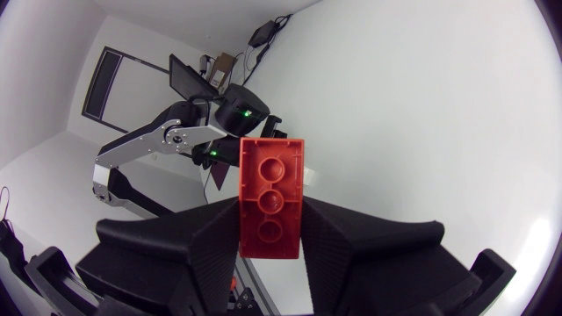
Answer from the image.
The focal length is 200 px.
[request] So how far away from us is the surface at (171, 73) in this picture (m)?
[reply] About 1.007 metres.
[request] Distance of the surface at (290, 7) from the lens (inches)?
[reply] About 31.0 inches.
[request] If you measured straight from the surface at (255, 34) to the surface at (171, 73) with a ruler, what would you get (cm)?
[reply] About 54.2 centimetres.
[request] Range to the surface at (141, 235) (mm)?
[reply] About 38 millimetres.
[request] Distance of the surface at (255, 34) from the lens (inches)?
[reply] About 41.2 inches.
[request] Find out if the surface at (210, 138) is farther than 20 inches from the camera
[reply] No.
